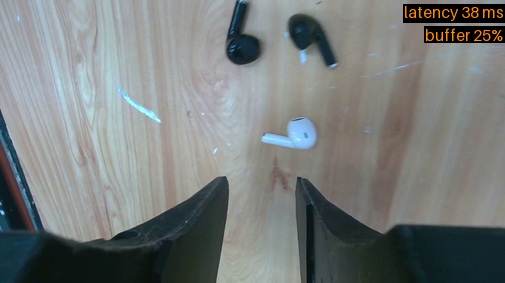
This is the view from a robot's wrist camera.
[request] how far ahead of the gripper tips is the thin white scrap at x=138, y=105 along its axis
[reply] 0.052 m
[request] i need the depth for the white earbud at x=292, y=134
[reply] 0.154 m
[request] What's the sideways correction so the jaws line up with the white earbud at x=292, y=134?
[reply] right: 0.019 m
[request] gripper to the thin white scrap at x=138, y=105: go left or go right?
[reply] left
